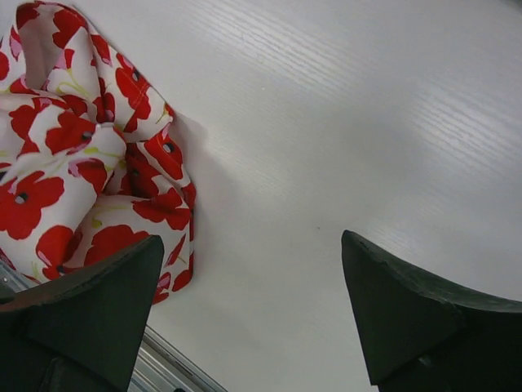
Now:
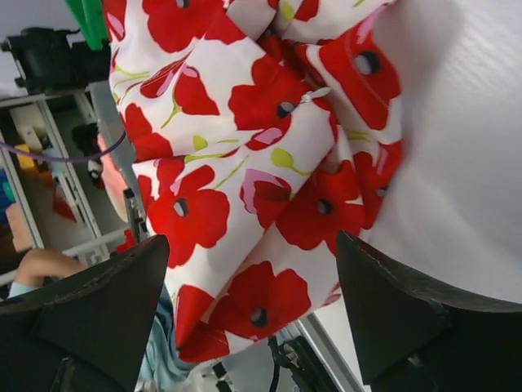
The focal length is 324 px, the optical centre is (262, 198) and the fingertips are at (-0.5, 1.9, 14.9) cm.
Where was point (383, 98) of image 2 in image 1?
[178, 163]
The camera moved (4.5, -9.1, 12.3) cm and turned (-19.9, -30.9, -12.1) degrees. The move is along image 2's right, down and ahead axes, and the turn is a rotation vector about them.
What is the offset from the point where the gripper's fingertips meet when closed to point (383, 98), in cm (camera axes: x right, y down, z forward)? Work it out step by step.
Same point in image 1: (178, 163)
Lens distortion: small
Without the rotation = (178, 163) rotated by (19.9, 30.9, 12.1) degrees = (383, 36)
Parallax in y = 36 - 98 = -62 px
Pixels from centre = 36 - 198 = -162 px
Depth = (focal length * move down - pixels from centre * move ahead) / parallax = (324 * (-9.1) - (-162) * 12.3) / (-62) = (-2948.4 - (-1992.6)) / (-62) = -955.8 / (-62) = 15.4 cm
Right of the camera = (x - centre x) * depth / focal length = (383 - 262) * 15.4 / 324 = 5.8 cm
Down from the camera = (y - centre y) * depth / focal length = (98 - 198) * 15.4 / 324 = -4.8 cm
From the fingertips = (right, down, depth) - fingertips = (5.8, -4.8, 15.4) - (-0.5, 1.9, 14.9) = (6.3, -6.7, 0.5) cm
Between the fingers? no
